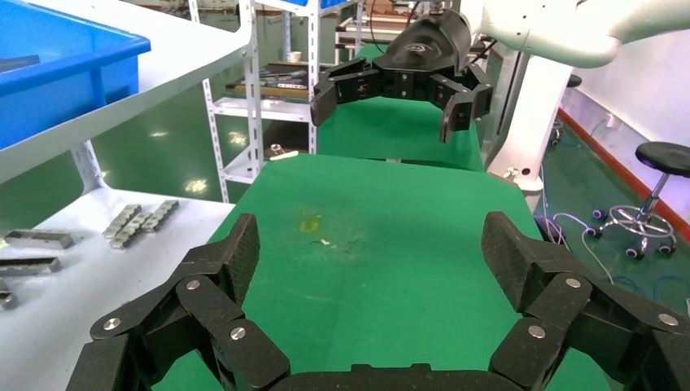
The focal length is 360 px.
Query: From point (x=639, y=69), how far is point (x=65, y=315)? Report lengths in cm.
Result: 357.6 cm
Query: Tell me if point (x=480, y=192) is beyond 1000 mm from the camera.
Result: nope
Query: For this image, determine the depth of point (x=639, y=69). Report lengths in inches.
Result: 104.0 in
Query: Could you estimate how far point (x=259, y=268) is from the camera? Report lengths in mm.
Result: 555 mm
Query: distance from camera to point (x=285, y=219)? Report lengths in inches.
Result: 26.0 in
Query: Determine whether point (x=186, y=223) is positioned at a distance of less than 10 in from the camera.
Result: nope
